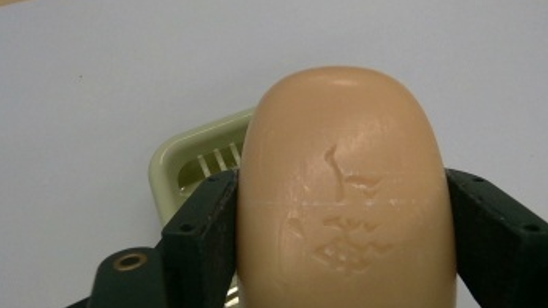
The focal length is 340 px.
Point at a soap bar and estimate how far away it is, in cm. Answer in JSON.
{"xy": [348, 251], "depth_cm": 7.2}
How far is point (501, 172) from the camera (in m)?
0.199
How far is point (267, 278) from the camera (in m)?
0.073
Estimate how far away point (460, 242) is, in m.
0.084
